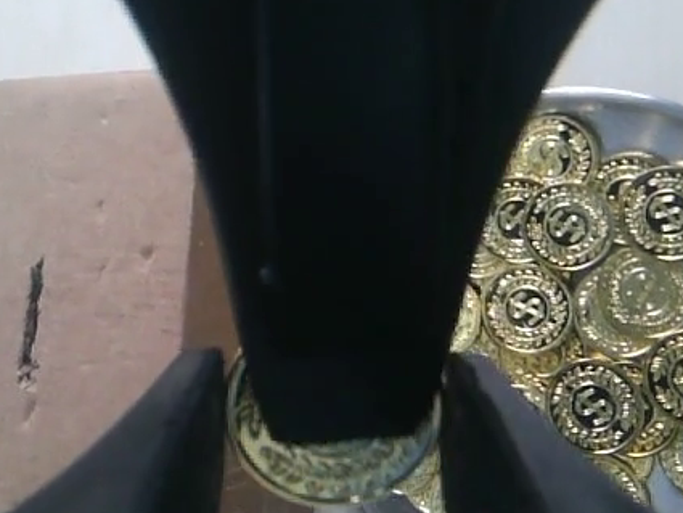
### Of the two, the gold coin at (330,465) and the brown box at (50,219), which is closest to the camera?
The closer one is the gold coin.

